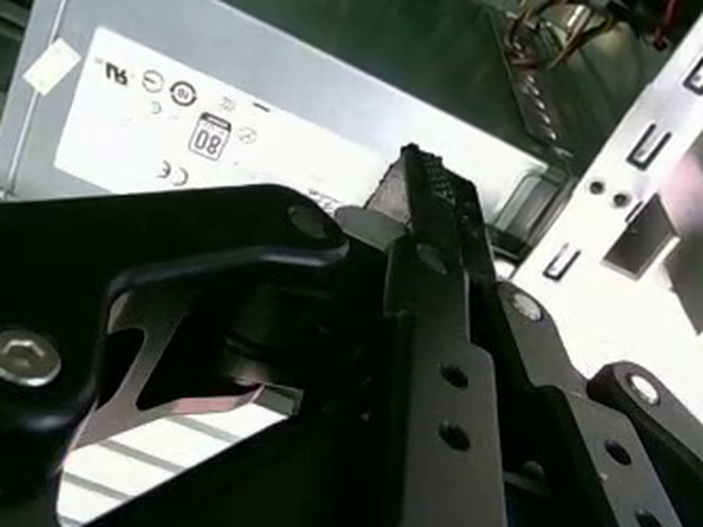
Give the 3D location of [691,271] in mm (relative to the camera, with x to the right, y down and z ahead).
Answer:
(165, 4, 403)

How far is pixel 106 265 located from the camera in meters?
0.09

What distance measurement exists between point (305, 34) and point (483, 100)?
0.06 metres

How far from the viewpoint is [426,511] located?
74mm

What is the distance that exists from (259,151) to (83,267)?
13.3cm

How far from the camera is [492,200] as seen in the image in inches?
8.79

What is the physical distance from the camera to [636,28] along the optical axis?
0.20 m

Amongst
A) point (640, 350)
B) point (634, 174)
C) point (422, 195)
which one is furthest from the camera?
point (640, 350)

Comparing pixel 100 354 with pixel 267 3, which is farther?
pixel 267 3

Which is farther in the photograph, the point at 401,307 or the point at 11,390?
the point at 401,307

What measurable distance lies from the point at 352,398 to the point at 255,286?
20mm

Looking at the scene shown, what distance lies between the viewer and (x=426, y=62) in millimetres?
237

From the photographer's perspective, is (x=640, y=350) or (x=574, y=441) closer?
(x=574, y=441)

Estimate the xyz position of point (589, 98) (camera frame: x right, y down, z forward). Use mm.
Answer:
(77, -53, 269)

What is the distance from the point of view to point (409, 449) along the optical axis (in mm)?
81

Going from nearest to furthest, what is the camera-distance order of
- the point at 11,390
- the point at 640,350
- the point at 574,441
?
the point at 11,390 → the point at 574,441 → the point at 640,350

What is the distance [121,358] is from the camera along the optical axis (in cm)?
9.9

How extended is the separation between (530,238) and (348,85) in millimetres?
64

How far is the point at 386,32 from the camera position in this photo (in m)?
0.24

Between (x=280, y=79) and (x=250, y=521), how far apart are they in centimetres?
15.1

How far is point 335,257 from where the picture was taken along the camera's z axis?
11.4 cm

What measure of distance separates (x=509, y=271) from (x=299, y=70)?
0.07 m

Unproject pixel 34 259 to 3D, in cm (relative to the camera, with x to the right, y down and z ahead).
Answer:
(-3.3, 0.0, 8.8)
